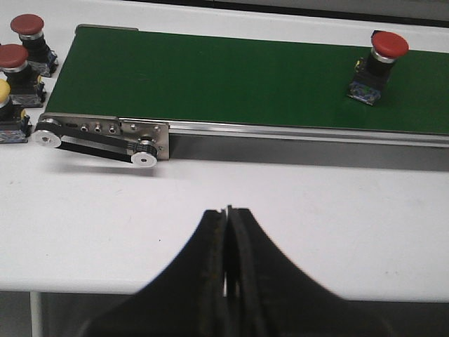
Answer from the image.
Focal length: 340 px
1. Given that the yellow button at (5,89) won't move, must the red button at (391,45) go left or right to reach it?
left
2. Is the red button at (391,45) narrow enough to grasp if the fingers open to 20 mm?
nope
